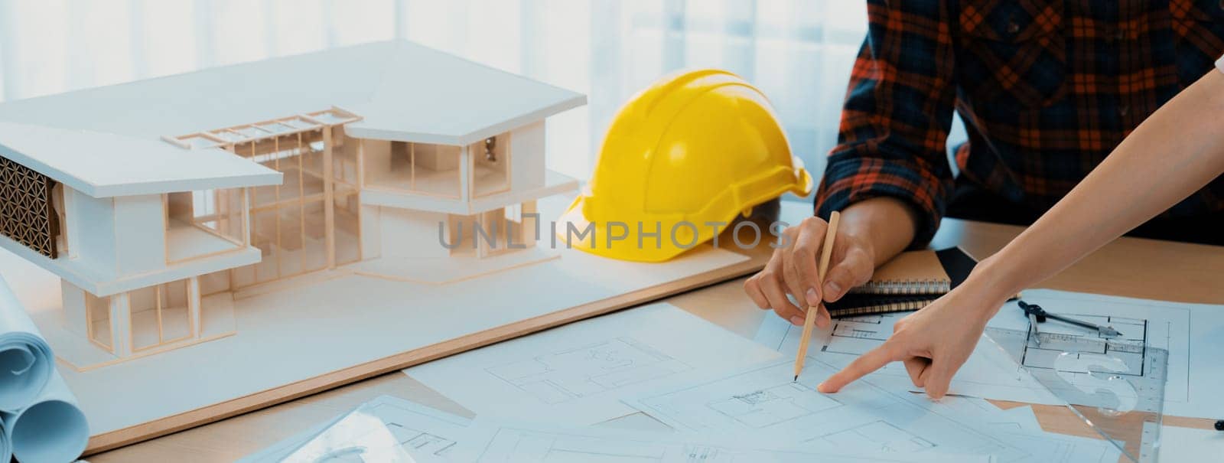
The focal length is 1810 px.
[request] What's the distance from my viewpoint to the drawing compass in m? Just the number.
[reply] 1.62
